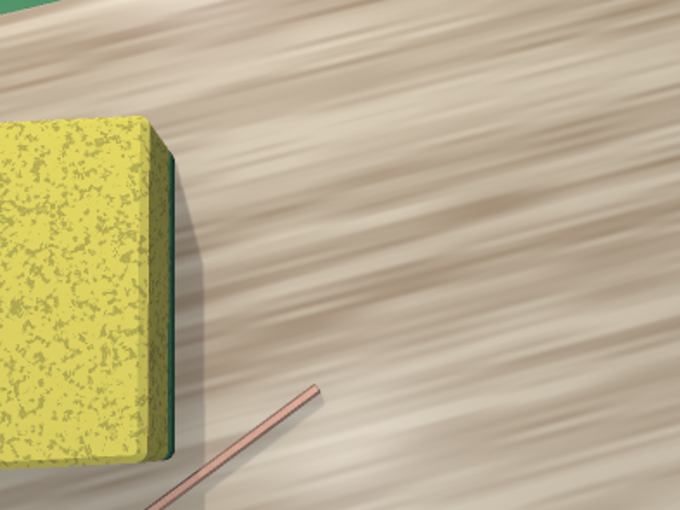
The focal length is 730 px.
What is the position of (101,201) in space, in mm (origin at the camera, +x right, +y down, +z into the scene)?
(-64, -14, 202)

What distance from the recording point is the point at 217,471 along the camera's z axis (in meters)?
0.210

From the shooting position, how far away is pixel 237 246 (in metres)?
0.227

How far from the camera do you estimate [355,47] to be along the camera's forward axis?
24.1 cm

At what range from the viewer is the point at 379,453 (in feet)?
0.685

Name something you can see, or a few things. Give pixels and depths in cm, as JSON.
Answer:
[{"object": "sponge", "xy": [44, 298], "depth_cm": 19.6}, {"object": "hex key", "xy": [160, 507], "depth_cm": 20.5}]

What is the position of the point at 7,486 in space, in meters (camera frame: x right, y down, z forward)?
(-0.096, 0.067, 0.212)

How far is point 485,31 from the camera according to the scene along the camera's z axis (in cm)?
24.1

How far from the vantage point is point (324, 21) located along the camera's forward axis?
24.4 cm

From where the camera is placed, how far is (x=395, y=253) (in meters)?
0.224

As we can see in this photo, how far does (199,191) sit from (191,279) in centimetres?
2.8

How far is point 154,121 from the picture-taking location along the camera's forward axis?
23.8cm
